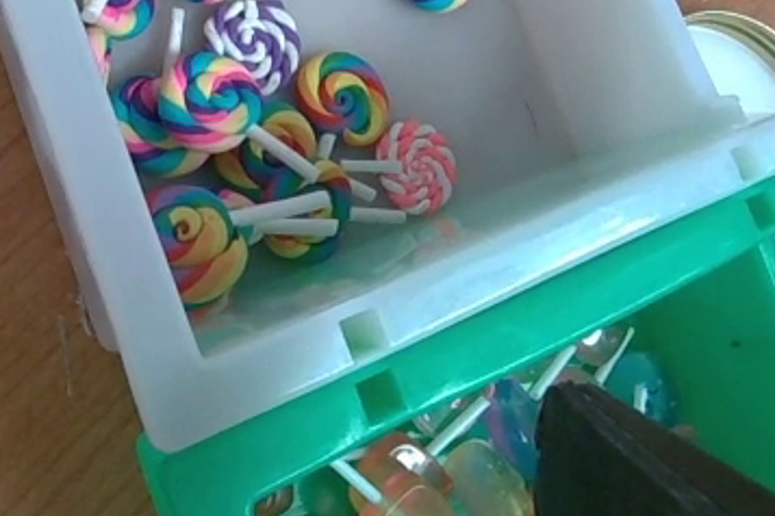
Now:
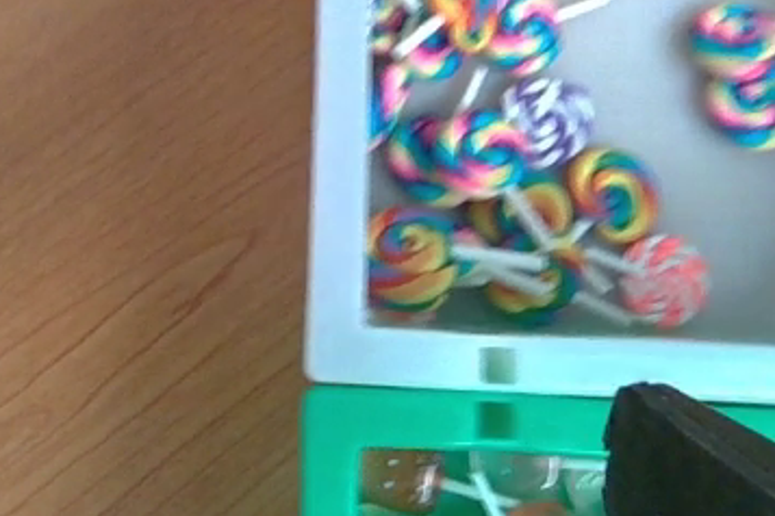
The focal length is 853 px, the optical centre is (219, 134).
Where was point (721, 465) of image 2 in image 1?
on the gripper
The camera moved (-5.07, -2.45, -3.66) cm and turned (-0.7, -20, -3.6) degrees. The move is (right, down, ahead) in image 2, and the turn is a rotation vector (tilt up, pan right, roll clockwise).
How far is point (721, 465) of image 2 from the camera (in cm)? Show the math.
Same point in image 1: it moves with the camera, so can't triangulate
Estimated depth ≈ 7.2 cm
